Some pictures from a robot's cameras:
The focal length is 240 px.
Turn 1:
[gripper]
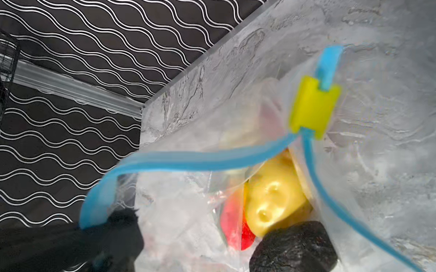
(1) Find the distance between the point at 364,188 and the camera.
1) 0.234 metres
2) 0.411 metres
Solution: 1
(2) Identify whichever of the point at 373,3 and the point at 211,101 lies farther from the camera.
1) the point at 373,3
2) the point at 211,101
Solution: 2
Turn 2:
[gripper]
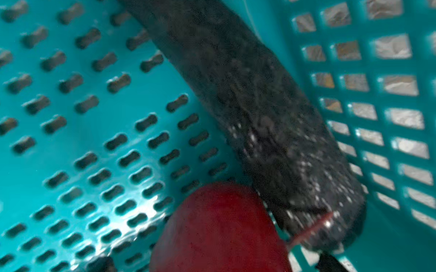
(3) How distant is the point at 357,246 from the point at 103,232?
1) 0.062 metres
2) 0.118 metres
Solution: 2
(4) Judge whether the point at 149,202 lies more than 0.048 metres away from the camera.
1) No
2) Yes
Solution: 2
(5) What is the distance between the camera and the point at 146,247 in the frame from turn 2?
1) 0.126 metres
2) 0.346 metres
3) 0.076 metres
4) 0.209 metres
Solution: 1
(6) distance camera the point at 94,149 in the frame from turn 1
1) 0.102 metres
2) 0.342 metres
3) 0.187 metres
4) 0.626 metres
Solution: 4
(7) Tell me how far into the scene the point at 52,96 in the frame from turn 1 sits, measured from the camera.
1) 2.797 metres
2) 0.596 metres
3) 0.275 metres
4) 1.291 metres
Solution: 2
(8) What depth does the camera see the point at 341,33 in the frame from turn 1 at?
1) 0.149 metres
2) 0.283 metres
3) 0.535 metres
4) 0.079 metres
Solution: 2
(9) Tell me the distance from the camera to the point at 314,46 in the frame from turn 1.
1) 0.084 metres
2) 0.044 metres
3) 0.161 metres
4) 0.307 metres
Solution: 4
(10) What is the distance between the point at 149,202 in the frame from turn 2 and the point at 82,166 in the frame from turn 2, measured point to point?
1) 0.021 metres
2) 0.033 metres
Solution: 2
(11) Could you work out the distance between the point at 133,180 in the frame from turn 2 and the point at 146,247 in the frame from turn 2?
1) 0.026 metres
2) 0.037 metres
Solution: 2
